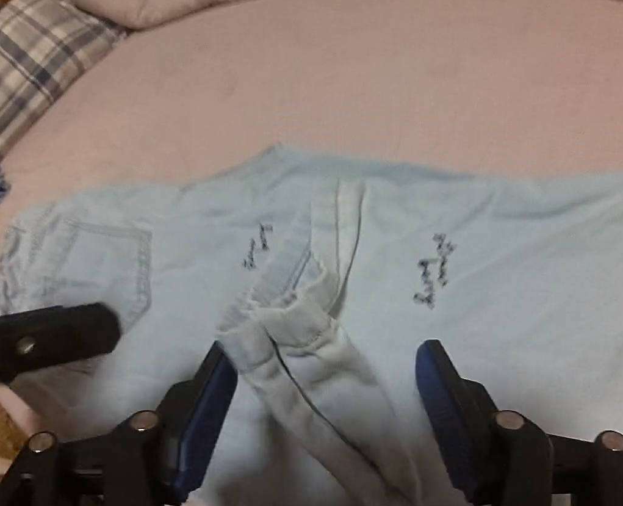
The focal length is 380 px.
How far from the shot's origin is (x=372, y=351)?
0.16 meters

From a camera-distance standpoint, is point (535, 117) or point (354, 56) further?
point (354, 56)

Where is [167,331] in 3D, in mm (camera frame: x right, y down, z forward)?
(-83, 45, 204)

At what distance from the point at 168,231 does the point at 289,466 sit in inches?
6.65

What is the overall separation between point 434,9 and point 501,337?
437 millimetres

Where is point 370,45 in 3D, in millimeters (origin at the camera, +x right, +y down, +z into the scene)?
(61, -225, 362)

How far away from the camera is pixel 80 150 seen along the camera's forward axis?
425 mm

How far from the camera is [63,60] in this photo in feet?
2.10

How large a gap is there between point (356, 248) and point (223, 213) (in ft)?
0.33

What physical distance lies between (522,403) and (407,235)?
0.10 metres

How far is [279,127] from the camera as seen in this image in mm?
305

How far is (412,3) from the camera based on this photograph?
42.3 centimetres

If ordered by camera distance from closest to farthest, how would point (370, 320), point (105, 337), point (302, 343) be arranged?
1. point (105, 337)
2. point (302, 343)
3. point (370, 320)

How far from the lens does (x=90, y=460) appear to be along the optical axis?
0.06 meters

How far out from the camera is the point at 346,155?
260 mm

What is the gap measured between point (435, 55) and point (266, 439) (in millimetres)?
351

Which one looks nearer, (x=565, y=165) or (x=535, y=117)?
(x=565, y=165)

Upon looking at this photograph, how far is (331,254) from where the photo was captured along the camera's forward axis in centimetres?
19.2

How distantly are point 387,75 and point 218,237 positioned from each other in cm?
21.4

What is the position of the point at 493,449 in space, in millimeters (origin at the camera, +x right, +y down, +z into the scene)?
(38, 41, 65)

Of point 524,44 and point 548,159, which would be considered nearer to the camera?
point 548,159

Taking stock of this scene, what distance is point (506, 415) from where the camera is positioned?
0.234ft

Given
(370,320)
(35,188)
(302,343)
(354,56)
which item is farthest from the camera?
(35,188)
